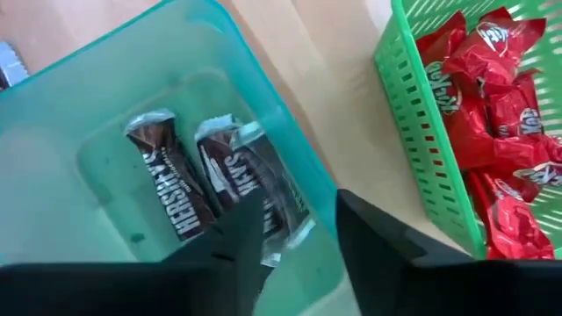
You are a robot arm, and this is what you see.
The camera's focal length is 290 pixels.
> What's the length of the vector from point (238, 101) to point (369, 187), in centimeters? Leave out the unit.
10.3
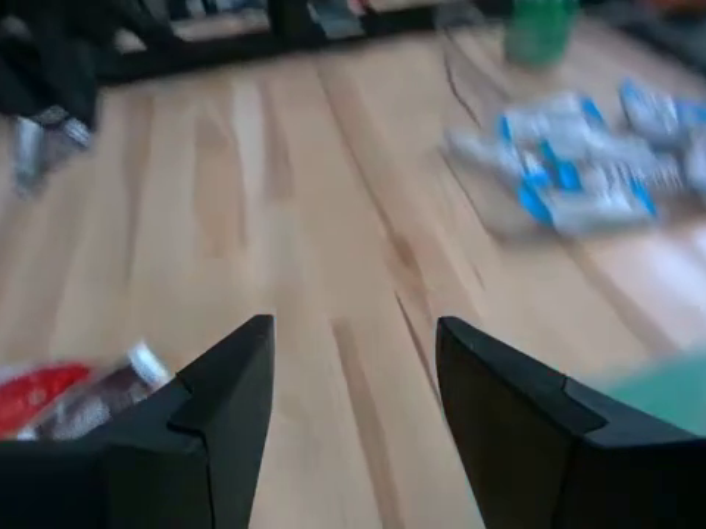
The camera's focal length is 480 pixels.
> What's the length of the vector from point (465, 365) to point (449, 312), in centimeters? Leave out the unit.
20.7
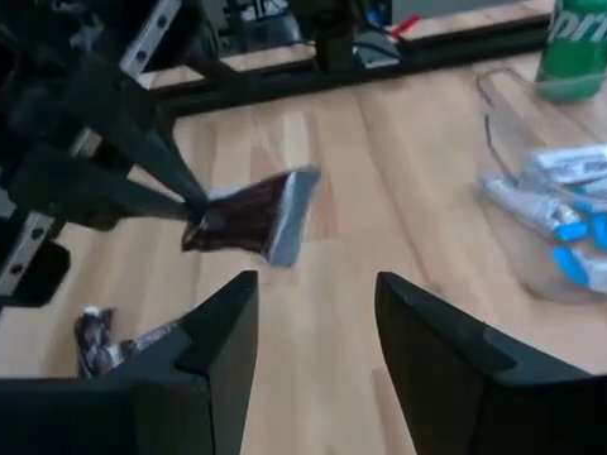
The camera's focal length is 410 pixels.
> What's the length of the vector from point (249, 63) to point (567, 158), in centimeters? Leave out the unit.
47.3
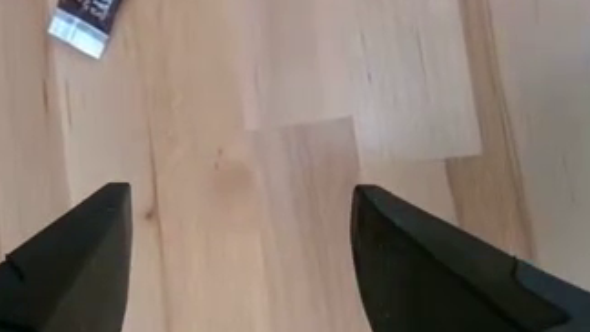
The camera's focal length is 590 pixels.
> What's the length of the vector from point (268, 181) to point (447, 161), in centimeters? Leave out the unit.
6.8
